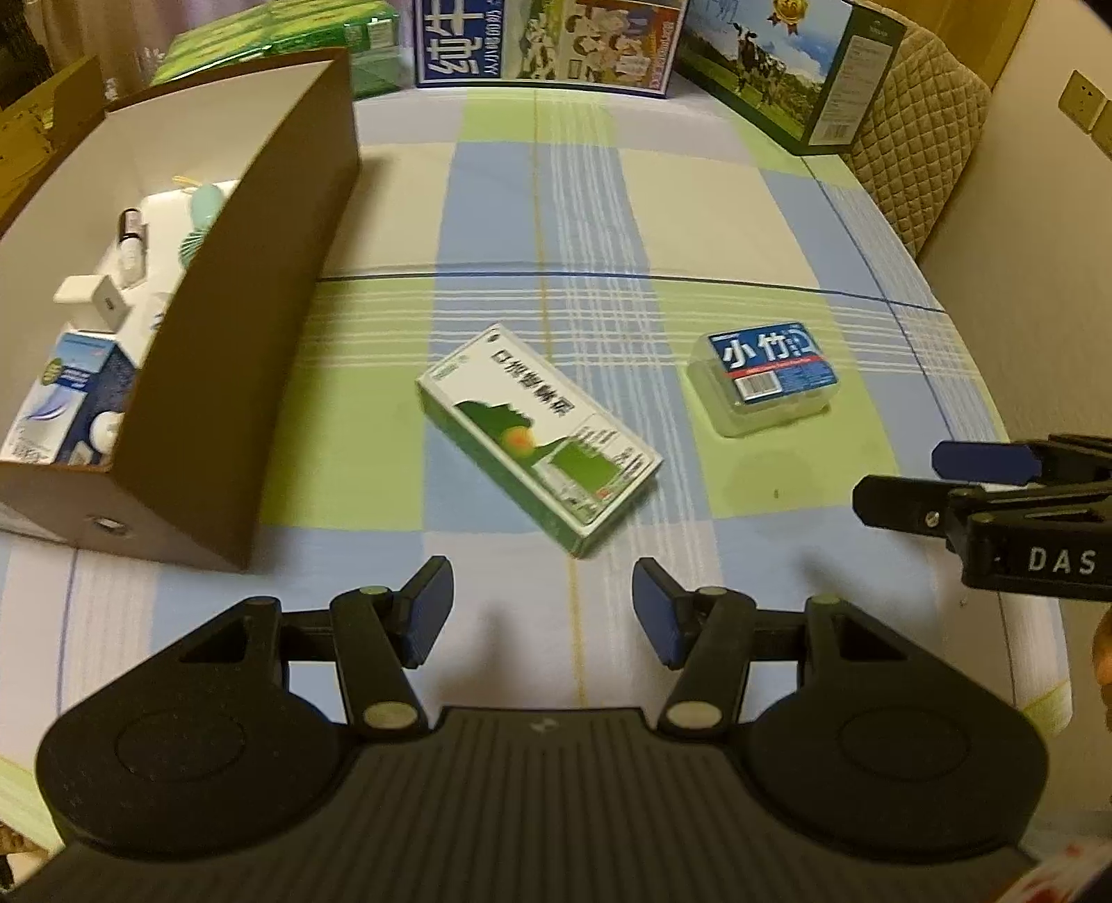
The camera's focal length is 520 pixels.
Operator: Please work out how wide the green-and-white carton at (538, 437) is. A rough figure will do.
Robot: 60 mm
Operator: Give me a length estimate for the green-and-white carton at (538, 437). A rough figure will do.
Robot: 116 mm
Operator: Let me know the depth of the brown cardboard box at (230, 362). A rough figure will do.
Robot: 201 mm
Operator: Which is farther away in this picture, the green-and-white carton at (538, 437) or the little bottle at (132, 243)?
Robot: the little bottle
